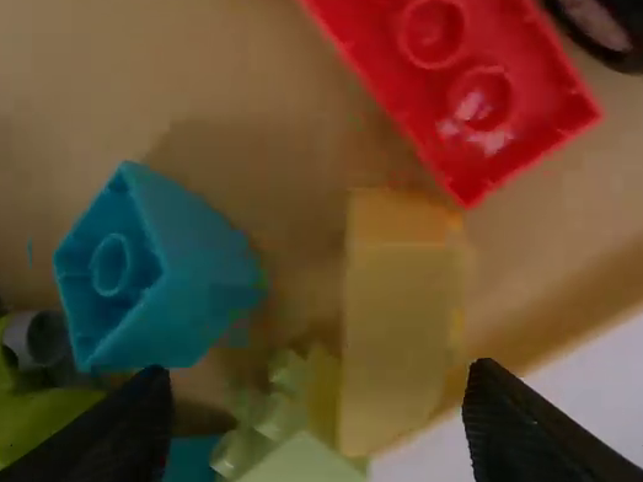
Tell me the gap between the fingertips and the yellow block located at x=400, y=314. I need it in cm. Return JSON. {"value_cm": 2.3}
